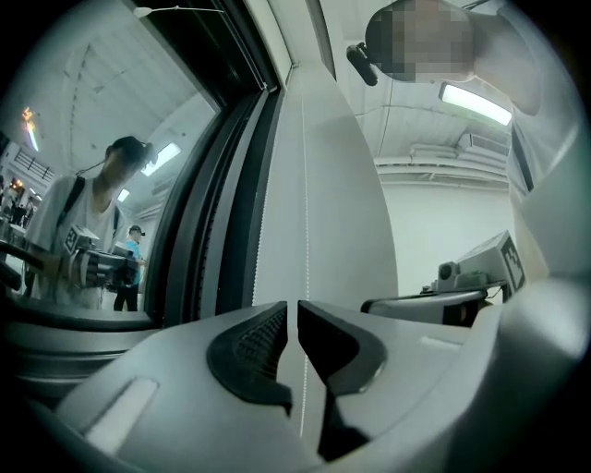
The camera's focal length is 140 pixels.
more distant: the spot at pixel (284, 255) or the spot at pixel (322, 153) = The spot at pixel (322, 153)
the spot at pixel (214, 263) camera depth = 0.188 m
the spot at pixel (263, 222) camera distance = 0.262 m
estimated depth of the spot at pixel (169, 204) = 0.244 m
Distance (the spot at pixel (214, 263), the spot at pixel (169, 204)) = 0.199 m
